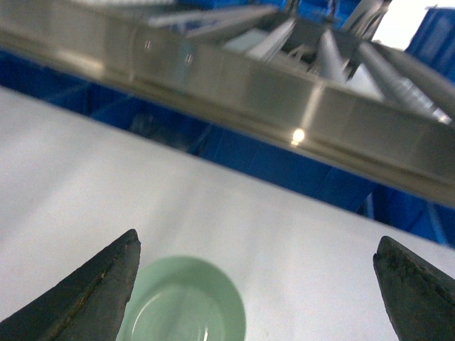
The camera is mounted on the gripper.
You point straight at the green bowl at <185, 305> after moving 6.0cm left and 19.1cm down.
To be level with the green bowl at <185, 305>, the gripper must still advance 10.8cm.
